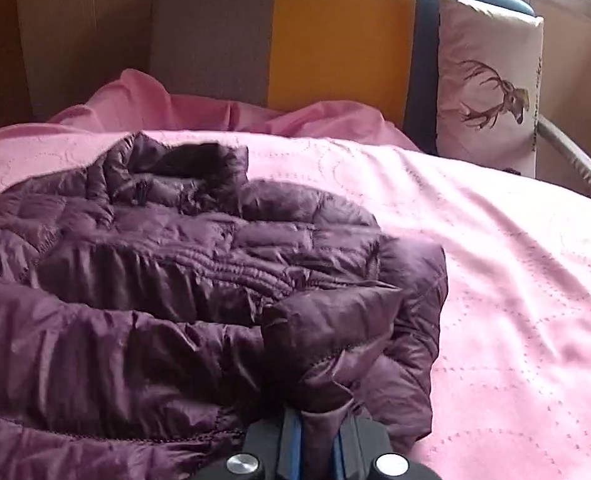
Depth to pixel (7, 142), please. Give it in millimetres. 558 mm
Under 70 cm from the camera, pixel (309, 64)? no
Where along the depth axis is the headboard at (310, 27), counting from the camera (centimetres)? 94.6 cm
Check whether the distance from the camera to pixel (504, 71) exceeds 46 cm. yes
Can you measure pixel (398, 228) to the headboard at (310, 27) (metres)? 0.824 m
